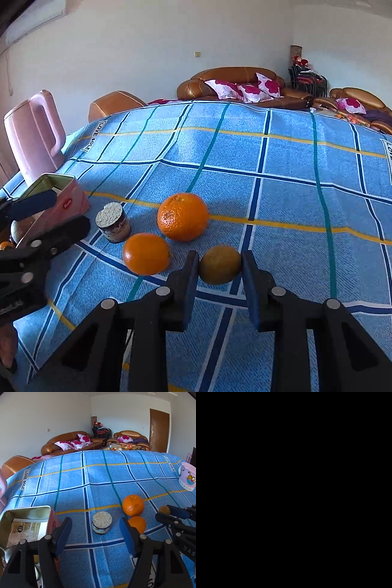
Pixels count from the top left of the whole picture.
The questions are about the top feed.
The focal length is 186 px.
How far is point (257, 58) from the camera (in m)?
2.467
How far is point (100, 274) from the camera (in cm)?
13.9
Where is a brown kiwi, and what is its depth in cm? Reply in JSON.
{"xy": [220, 268], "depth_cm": 10.7}
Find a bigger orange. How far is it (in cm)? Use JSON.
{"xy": [183, 217], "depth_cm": 14.8}
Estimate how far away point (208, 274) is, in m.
0.108
